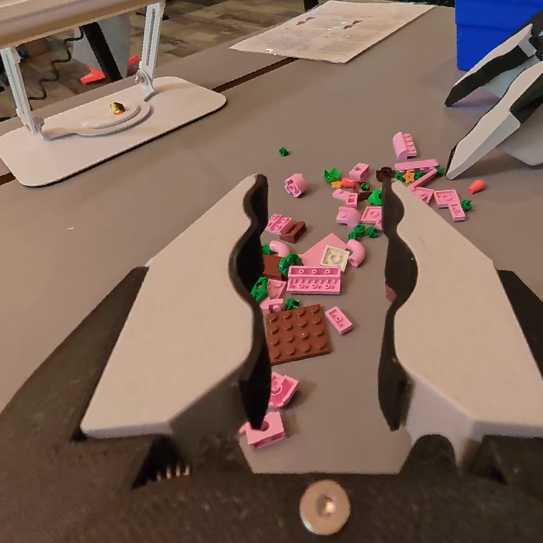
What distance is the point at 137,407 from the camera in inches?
2.83

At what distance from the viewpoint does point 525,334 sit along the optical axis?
0.073m

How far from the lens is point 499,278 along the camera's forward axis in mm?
86

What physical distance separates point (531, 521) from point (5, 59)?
0.463 metres

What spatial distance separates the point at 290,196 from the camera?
32.6 centimetres

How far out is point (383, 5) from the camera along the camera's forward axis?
665 millimetres

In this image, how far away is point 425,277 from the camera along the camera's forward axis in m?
0.089

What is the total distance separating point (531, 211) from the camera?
0.259m

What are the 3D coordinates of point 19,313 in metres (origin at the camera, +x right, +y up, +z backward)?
(-0.155, -0.023, -0.296)

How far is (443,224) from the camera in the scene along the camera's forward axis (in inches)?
4.03

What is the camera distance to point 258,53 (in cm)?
59.0

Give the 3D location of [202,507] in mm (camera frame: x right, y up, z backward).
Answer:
(-7, -28, -55)

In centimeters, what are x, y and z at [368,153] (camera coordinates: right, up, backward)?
(8.8, 10.6, -34.9)
